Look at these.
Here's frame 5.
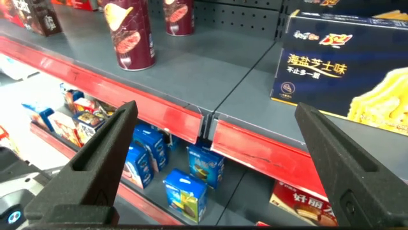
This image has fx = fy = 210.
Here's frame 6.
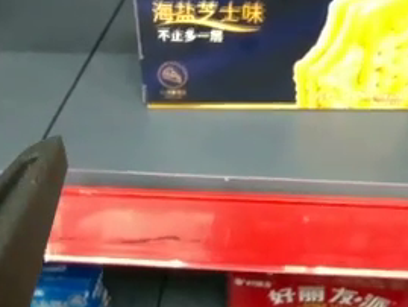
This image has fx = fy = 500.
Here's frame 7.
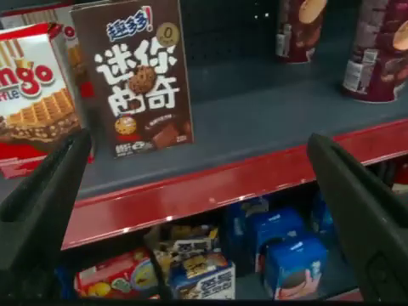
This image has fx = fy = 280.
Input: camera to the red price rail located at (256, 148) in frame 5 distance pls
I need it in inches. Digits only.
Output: 10.0
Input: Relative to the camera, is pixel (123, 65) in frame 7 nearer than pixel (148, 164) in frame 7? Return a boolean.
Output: true
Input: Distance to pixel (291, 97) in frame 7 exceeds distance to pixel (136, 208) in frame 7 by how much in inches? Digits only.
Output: 5.6
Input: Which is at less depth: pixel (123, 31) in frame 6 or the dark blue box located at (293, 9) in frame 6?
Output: dark blue box located at (293, 9) in frame 6
